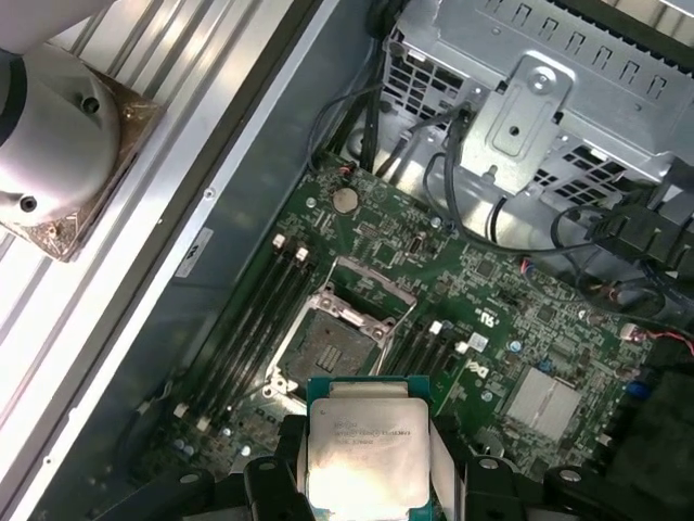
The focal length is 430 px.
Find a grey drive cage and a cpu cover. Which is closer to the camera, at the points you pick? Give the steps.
Grey drive cage: pixel (542, 98), depth ≈ 26.5 cm
Cpu cover: pixel (368, 284), depth ≈ 34.0 cm
Compare the depths: 26.5 < 34.0
Answer: grey drive cage
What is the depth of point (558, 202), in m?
0.357
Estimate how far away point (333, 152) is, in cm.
36.2
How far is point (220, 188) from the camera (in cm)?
19.7
